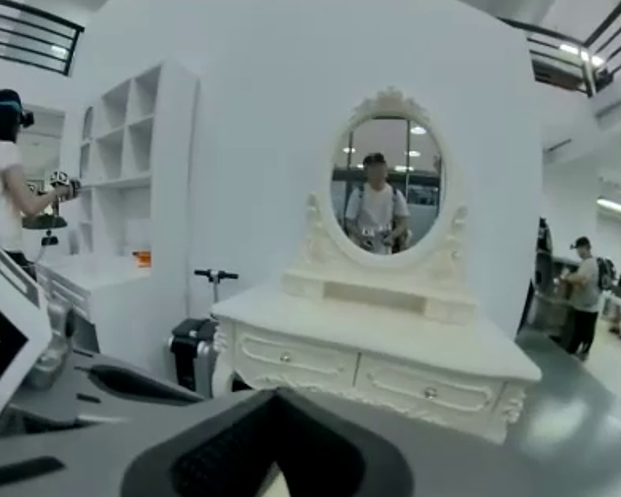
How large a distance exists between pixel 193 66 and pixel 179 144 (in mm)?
522

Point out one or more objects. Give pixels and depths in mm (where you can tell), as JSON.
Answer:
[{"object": "person", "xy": [7, 174]}, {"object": "table", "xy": [390, 344], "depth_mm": 595}]

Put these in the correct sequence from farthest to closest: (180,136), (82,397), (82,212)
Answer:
(82,212) > (180,136) > (82,397)

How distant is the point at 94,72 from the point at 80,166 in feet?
3.515

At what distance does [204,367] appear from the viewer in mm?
844

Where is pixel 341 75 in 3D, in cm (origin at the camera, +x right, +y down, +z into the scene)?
(14.5, -72.6, 91.1)

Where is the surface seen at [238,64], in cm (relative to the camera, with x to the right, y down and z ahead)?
(-34.1, -95.2, 104.2)

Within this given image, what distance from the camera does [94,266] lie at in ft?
3.398

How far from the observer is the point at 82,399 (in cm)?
6.8

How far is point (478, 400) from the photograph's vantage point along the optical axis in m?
0.487

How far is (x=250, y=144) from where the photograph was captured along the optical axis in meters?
1.061

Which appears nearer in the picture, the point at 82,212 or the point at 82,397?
the point at 82,397

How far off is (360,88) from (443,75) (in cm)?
33.6

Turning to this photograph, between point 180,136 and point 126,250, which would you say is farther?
point 126,250

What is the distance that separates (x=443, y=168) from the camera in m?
0.861

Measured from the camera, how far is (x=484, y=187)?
81.0cm

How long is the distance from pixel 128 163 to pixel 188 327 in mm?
941

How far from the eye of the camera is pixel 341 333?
2.103ft
